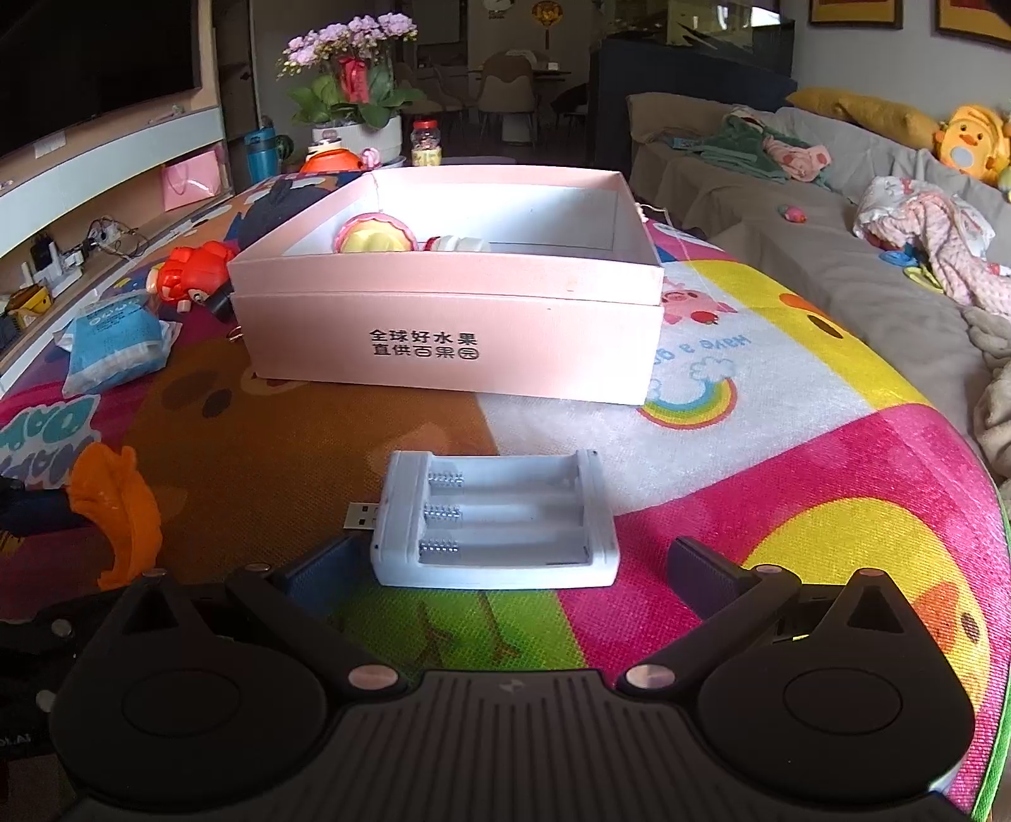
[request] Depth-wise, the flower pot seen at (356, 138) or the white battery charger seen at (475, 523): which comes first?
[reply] Should be the white battery charger.
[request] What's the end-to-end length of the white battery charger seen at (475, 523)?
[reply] It comes to about 73 millimeters.
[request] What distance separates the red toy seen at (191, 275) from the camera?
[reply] It's roughly 263 millimeters from the lens.
